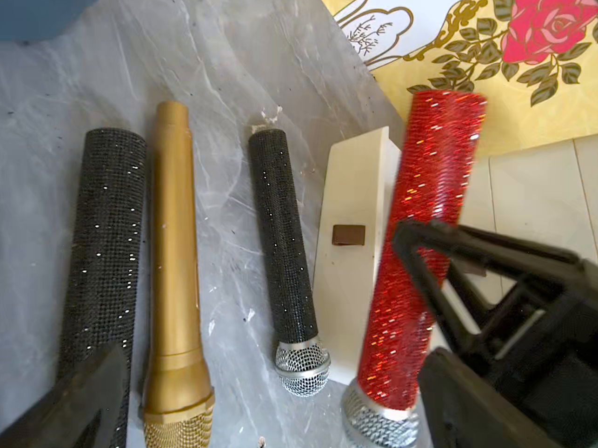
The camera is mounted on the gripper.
Would the tool's pointing direction hit within 5 centimeters of the gold microphone near (175, 255)? Reply YES or NO.
NO
How far is the drawer near (354, 178) from my fingertips?
30.3 centimeters
From this vantage point, how far off is the gold microphone near (175, 255)?
22.4 centimeters
